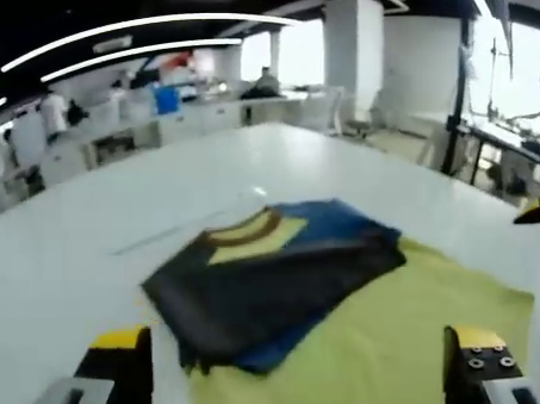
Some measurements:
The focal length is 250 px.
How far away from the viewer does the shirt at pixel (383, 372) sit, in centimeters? 16.5 cm
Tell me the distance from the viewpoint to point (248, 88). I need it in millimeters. 2661 mm
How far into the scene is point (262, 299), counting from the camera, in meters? 0.251 m
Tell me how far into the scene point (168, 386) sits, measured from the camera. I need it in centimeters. 16.4 cm
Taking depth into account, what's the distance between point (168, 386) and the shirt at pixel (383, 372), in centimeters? 18.9 cm
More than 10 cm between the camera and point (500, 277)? yes
